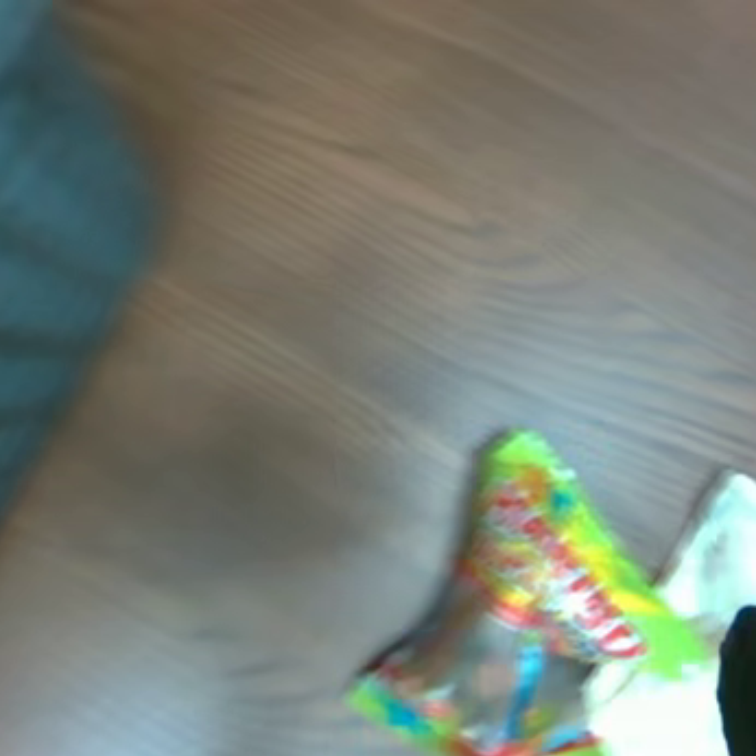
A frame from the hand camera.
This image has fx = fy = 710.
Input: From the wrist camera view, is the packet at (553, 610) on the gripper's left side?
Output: No
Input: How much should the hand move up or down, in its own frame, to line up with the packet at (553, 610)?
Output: Move 18.0cm down.
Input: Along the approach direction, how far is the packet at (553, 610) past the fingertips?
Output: 20.1cm more.
